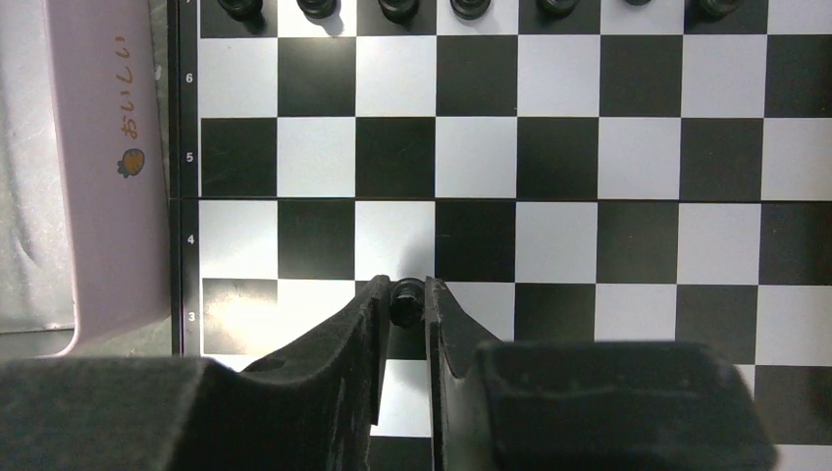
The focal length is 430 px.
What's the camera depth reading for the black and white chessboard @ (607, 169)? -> Somewhere near 16.5cm.
